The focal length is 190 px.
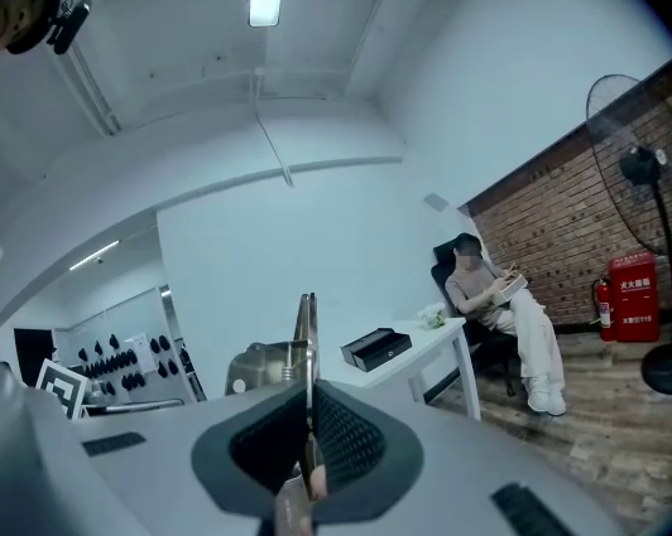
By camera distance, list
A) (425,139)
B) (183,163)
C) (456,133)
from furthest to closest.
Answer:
(425,139)
(456,133)
(183,163)

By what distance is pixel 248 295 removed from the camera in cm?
112.0

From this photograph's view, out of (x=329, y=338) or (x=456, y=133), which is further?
(x=456, y=133)

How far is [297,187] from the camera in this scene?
1458mm

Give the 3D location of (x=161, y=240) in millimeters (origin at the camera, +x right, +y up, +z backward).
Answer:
(-1214, 226, -1023)

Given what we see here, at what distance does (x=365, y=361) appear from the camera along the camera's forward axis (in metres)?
0.69

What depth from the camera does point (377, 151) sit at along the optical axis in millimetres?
1791

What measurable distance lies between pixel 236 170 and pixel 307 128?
838mm

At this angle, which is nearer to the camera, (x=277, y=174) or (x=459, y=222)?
(x=277, y=174)

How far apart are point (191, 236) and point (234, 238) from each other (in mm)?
315

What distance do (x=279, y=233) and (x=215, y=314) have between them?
0.69 metres

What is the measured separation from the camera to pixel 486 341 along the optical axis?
3.742 feet

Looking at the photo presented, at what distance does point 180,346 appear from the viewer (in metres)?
2.31

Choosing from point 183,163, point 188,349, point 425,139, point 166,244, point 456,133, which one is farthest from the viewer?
point 425,139

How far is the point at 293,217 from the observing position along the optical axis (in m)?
1.37

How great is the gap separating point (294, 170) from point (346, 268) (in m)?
0.91

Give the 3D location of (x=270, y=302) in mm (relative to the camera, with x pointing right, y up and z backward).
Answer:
(-413, -215, -1154)

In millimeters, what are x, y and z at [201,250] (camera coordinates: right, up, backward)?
(-896, 136, -1101)

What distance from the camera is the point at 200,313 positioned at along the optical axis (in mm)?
995

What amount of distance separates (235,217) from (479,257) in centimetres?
187.5

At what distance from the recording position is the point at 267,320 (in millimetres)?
1114

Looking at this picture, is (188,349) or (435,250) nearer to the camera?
(188,349)

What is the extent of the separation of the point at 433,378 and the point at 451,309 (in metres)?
0.63
